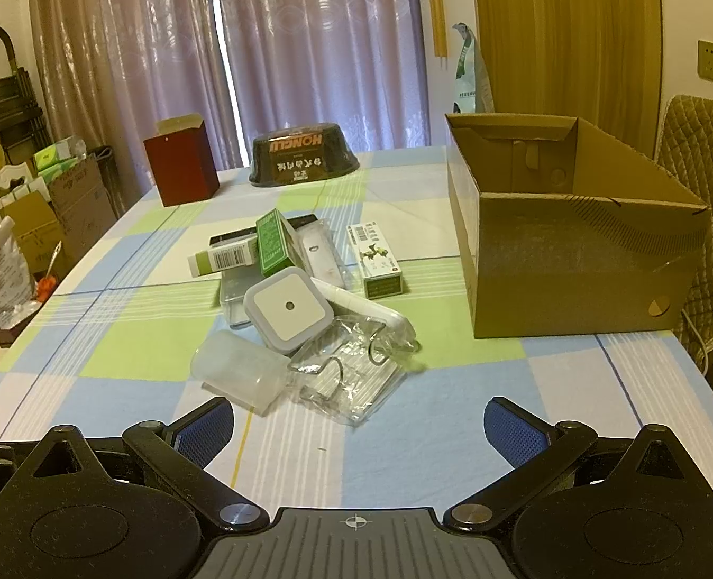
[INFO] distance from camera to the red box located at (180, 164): 66cm.
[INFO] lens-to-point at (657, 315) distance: 29cm.
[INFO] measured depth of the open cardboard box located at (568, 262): 27cm.
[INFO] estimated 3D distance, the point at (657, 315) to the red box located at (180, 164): 76cm.
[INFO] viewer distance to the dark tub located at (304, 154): 69cm.
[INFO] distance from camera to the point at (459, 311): 37cm.
